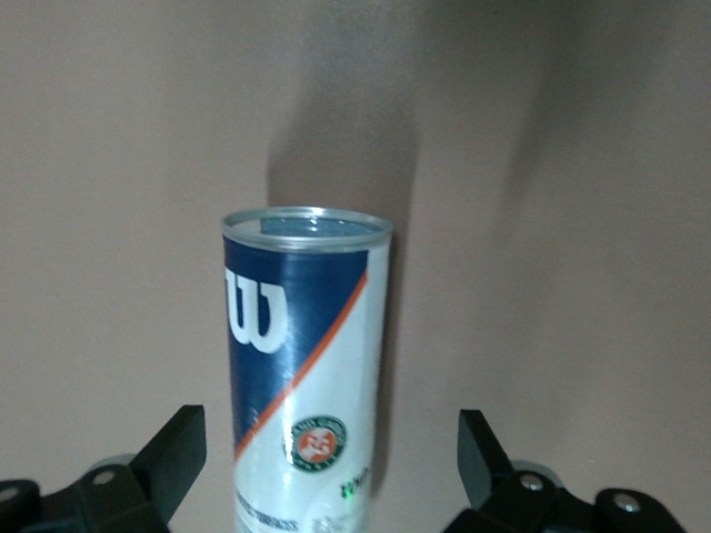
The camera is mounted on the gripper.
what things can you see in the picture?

a wilson tennis ball can and two black gripper fingers

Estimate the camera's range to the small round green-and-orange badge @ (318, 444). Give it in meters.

0.187 m

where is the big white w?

on the dark blue part of the can

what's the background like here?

it's a plain greyish-beige surface with some soft shadows on it.

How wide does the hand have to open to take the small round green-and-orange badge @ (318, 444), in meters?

0.024 m

